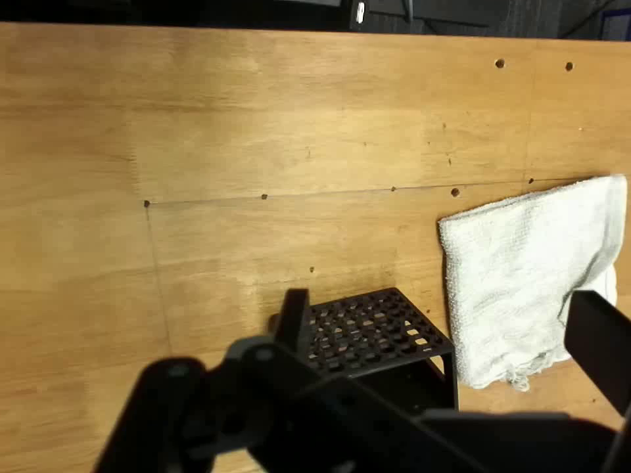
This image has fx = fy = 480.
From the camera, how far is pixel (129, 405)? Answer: About 9.9 cm.
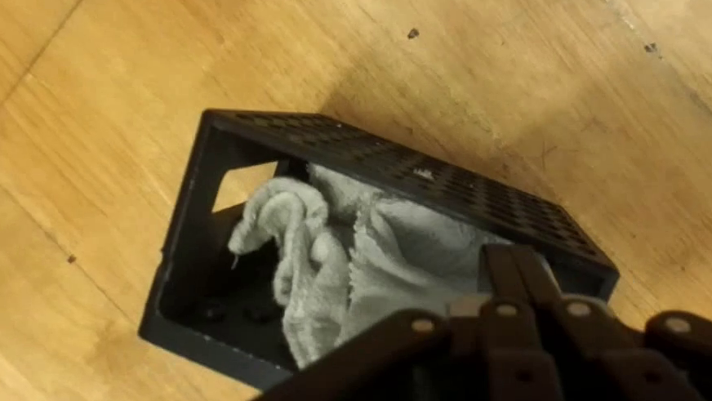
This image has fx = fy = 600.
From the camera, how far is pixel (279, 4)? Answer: About 31.0 cm.
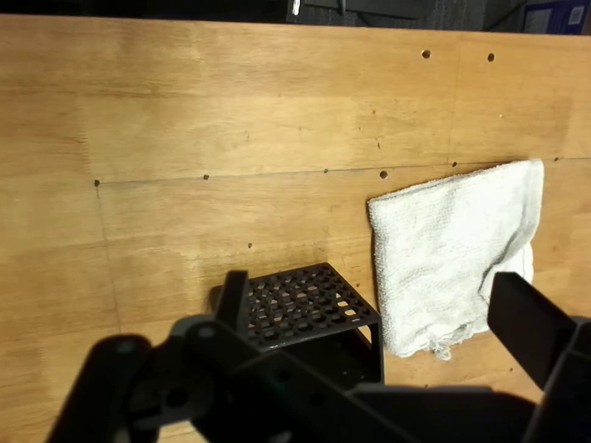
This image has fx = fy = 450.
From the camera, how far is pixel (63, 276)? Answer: About 43.6 cm.
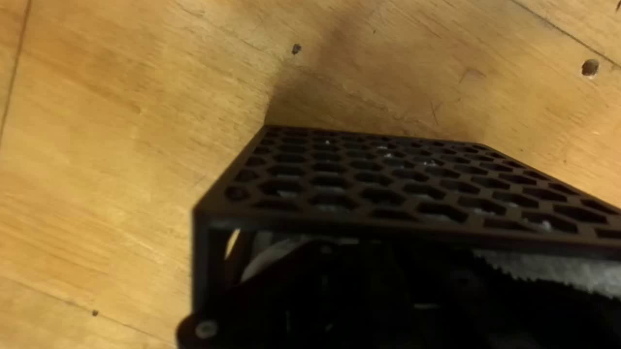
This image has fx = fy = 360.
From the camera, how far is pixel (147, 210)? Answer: About 23.2 cm.
